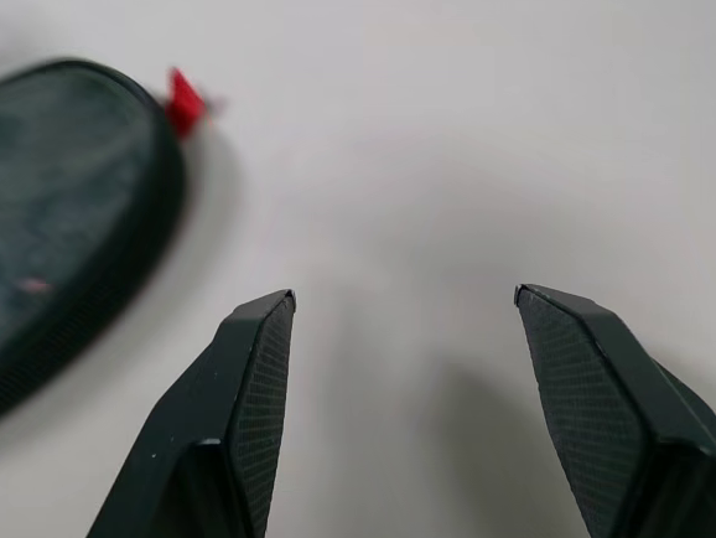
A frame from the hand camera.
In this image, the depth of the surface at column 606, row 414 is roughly 2.7 in.
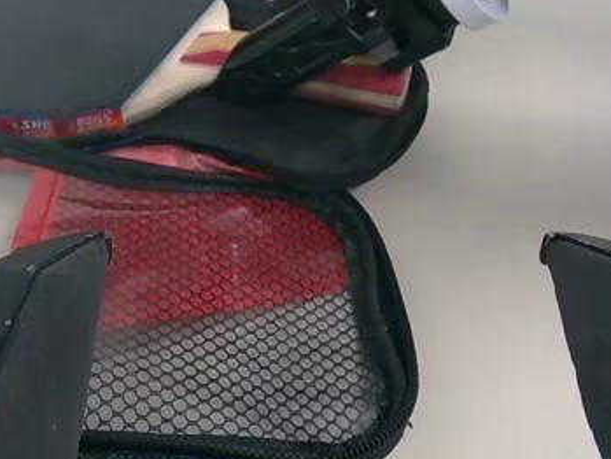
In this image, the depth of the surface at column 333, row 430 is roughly 7.6 in.
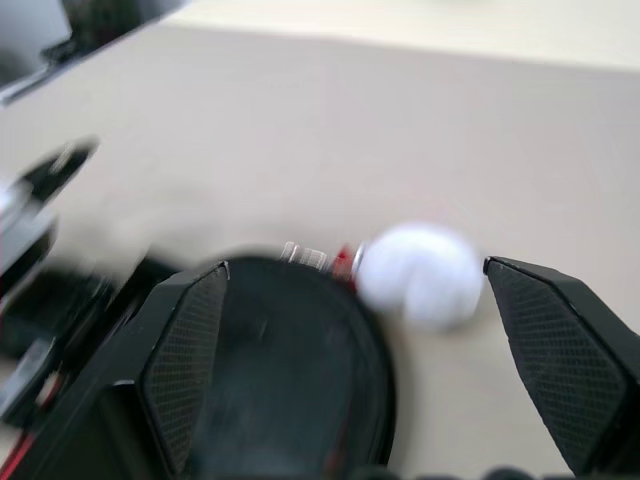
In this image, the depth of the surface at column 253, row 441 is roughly 7.1 in.
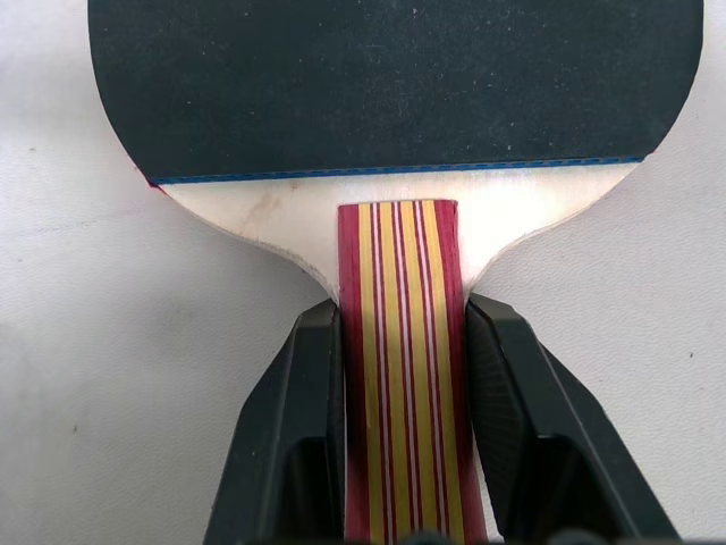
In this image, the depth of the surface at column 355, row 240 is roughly 3.5 in.
